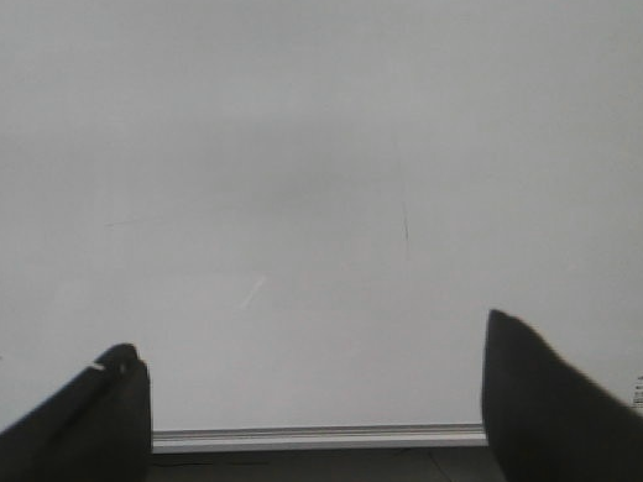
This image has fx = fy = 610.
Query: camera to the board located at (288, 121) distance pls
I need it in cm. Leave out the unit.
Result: 33.8
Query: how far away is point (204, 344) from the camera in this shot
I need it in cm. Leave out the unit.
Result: 39.7
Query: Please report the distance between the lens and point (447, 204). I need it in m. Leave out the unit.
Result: 0.360
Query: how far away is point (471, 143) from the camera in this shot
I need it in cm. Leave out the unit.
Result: 34.5
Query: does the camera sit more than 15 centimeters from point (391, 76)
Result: Yes
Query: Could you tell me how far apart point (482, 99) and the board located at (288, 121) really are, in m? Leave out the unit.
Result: 0.107
